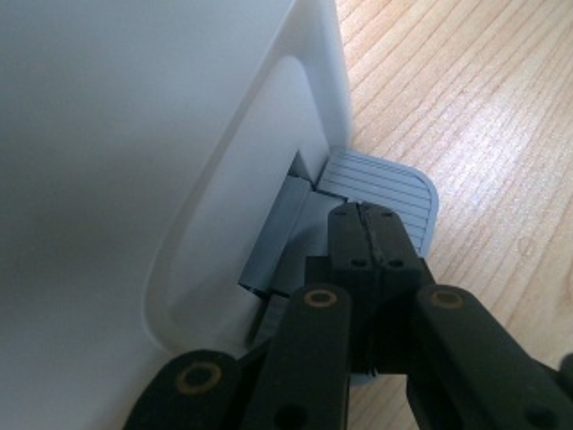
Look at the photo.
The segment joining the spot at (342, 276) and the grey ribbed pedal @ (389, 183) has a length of 45 millimeters.
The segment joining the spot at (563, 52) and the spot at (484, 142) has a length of 48 millimeters.
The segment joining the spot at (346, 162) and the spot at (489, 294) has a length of 57 millimeters.
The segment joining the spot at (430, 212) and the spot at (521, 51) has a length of 82 millimeters.
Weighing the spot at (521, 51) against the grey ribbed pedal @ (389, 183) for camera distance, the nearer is the grey ribbed pedal @ (389, 183).
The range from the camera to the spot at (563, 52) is 132 millimeters.
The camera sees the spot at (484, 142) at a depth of 127 millimeters.
